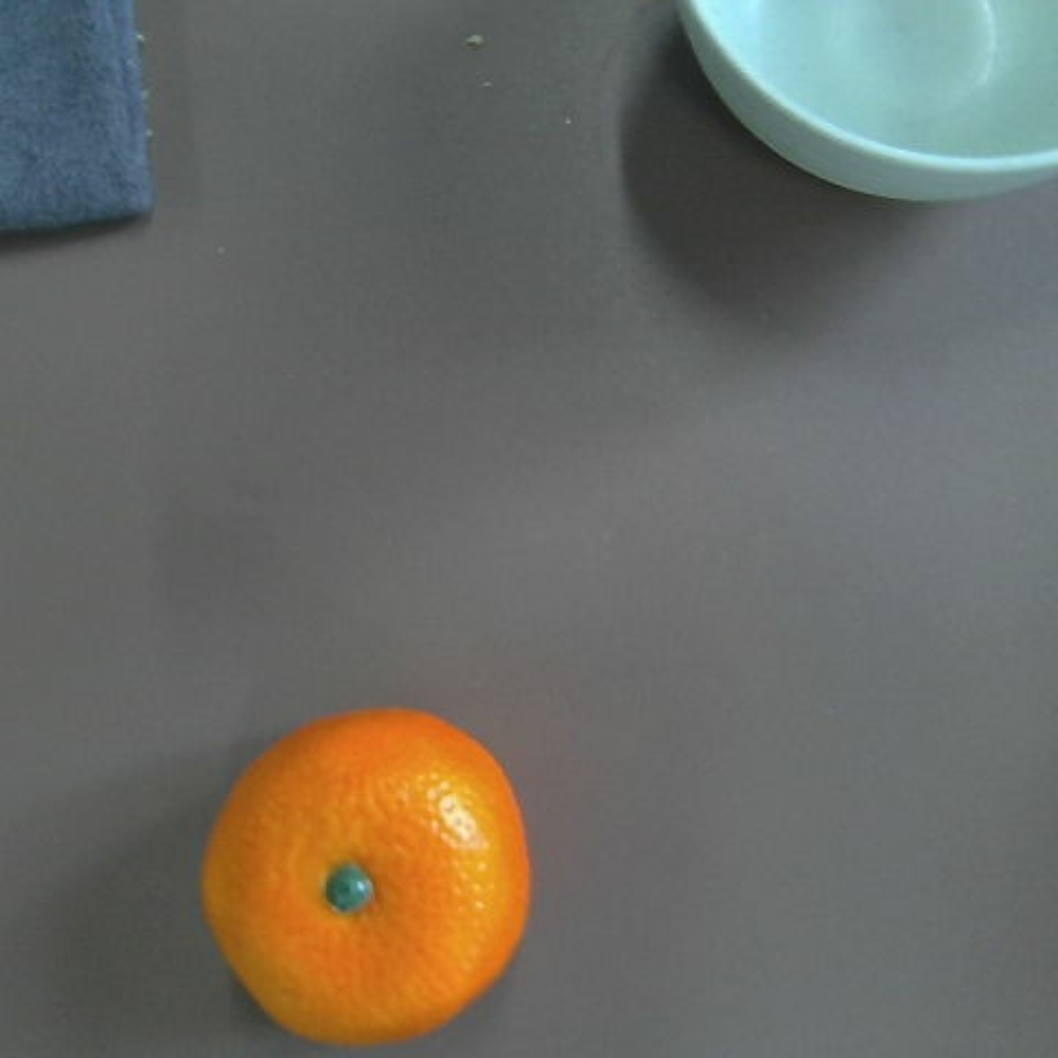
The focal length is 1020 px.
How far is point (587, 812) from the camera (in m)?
0.262
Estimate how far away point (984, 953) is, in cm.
25.3
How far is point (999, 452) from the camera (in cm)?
26.8
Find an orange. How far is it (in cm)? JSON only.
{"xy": [364, 880], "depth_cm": 20.9}
